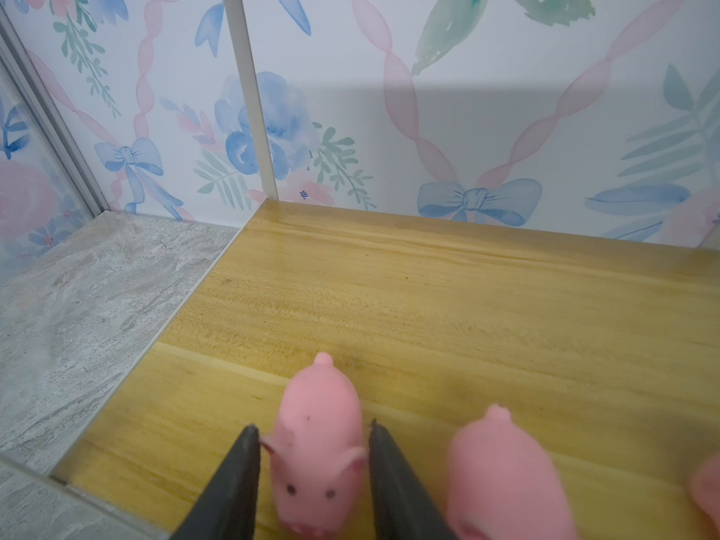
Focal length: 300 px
Which one's nearer, the spot at pixel [327, 293] or the spot at pixel [143, 62]?
Answer:
The spot at pixel [327, 293].
How far does the camera sit from the spot at pixel [596, 60]? No need to be exact.
Answer:
33 cm.
Taking 30 cm as the threshold, is the spot at pixel [668, 339] beyond it from the camera?
Answer:
No.
Out of the spot at pixel [584, 209] and the spot at pixel [350, 253], which one is the farther away?
Answer:
The spot at pixel [584, 209].
What depth does the camera see the spot at pixel [417, 30] at? No need to be exact.
Answer:
33 cm.
Could you work out the distance between the spot at pixel [417, 30] and the spot at pixel [668, 339]? No need to be exact.
Answer:
32 cm.
